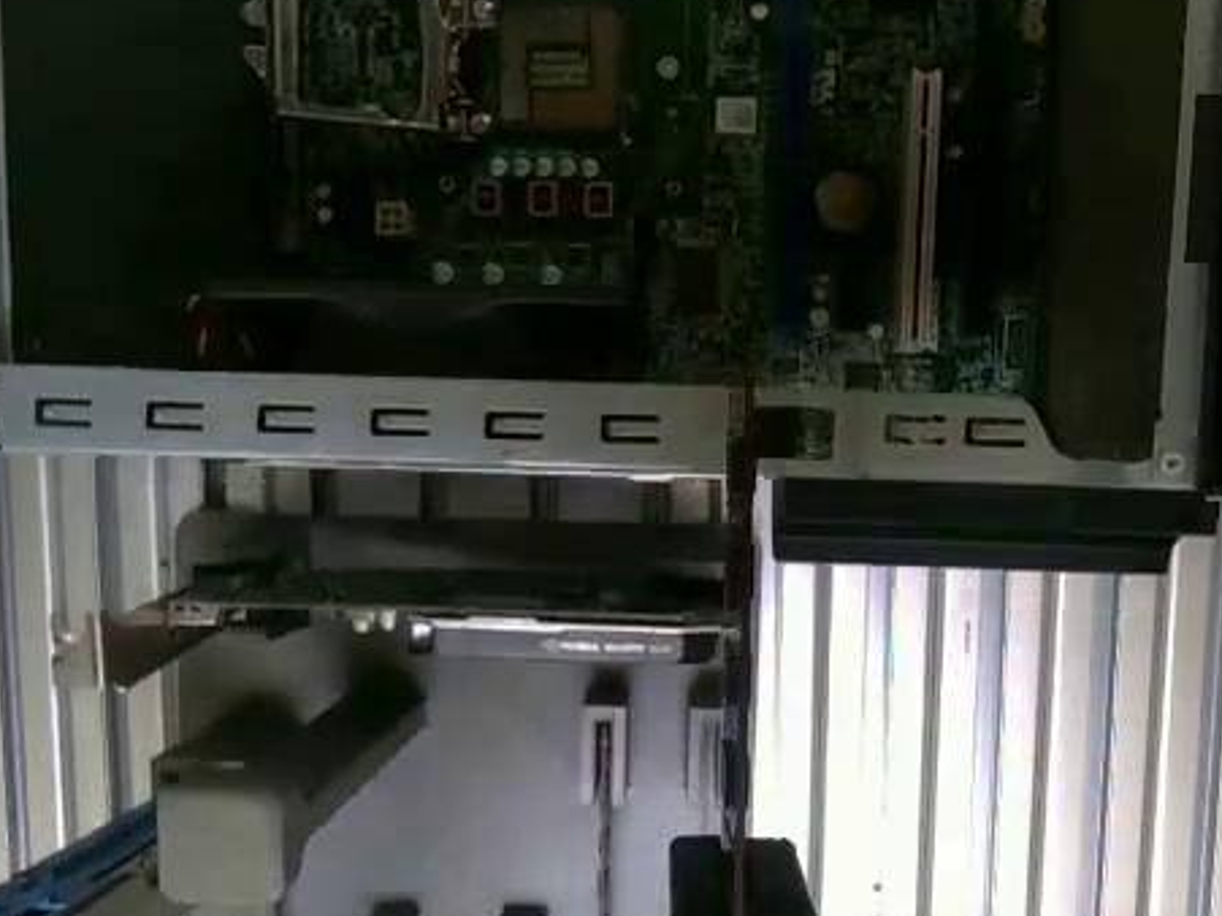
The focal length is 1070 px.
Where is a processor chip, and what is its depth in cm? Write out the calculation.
Pixel: (562, 52)
Endpoints: (560, 6), (560, 131)
Size in the image = 131 - 6 = 125 px
Real size ≈ 3.9 cm
Distance from the camera = focal length · real size / size in the image = 1070 · 3.9 / 125 = 33.4 cm
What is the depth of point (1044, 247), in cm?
34.7
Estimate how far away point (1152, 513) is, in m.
0.22
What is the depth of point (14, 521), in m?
0.38
